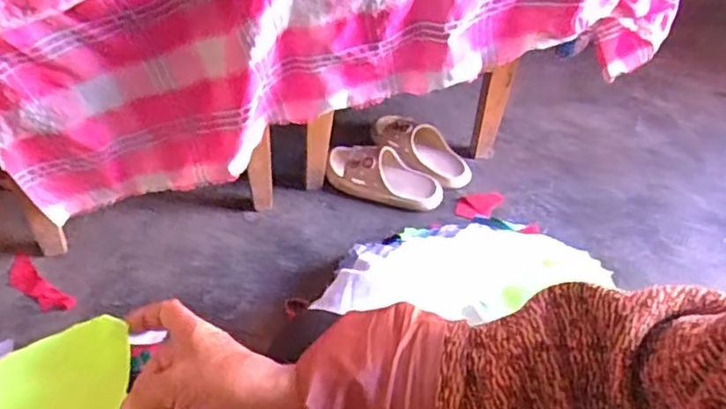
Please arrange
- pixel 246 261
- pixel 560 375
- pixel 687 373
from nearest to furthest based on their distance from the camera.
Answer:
pixel 687 373 → pixel 560 375 → pixel 246 261

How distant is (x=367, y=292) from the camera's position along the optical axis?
0.902 m

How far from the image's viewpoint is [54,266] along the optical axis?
1023 mm

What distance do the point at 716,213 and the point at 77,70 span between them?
112.1cm

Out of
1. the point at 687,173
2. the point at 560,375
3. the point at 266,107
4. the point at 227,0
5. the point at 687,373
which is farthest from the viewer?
the point at 687,173

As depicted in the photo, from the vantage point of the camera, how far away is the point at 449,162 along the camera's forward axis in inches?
48.14

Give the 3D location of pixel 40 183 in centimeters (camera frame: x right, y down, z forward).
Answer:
(-46.3, -3.0, 92.5)

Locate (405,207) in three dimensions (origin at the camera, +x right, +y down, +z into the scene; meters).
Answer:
(0.077, 0.006, 1.168)

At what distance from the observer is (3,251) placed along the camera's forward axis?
1.039m

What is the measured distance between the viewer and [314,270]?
1.051 m

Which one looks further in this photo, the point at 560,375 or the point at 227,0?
the point at 227,0

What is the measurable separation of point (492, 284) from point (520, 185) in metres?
0.361

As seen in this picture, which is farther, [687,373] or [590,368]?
[590,368]

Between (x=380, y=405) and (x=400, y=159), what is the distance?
852 millimetres

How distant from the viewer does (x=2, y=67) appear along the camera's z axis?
783 mm

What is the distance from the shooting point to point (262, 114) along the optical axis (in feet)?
2.995

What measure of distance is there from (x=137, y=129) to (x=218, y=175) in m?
0.129

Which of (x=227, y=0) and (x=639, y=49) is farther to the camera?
(x=639, y=49)

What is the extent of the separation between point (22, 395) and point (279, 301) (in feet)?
1.939

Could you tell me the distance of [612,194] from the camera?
1.225 metres

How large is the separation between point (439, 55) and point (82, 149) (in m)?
0.510

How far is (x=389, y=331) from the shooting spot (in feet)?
1.328

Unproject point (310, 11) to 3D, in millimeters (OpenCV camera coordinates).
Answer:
(-64, -237, 792)
